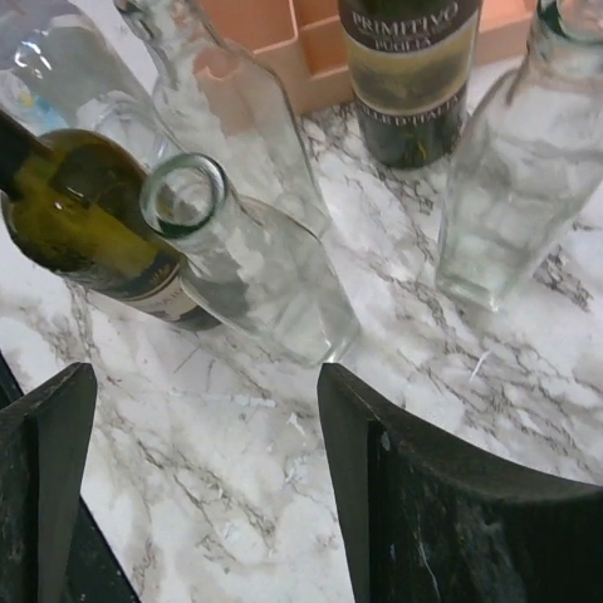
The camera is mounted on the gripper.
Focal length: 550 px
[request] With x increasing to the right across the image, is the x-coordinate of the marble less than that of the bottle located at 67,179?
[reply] no
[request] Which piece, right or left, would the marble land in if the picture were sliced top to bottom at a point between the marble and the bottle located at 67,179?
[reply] right
